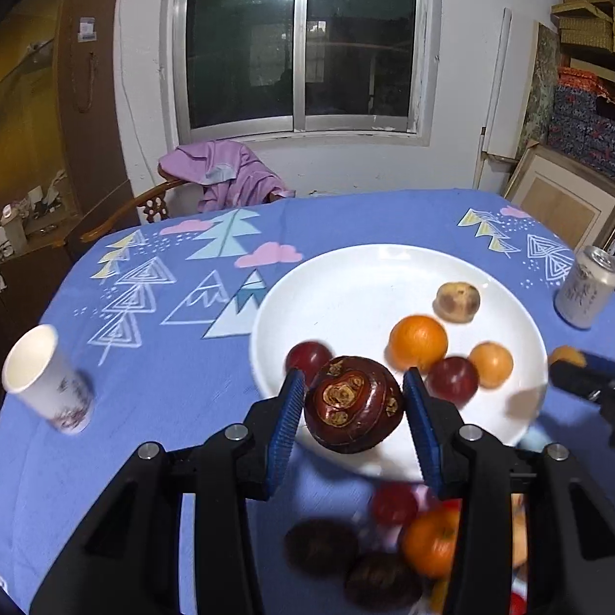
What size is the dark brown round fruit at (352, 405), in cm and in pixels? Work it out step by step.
True size ≈ 3.8 cm
Endpoints: (311, 385), (396, 427)
Apparent size = √((396 - 311)² + (427 - 385)²) = 95 px
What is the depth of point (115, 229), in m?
0.724
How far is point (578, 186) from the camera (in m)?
0.925
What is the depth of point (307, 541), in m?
0.130
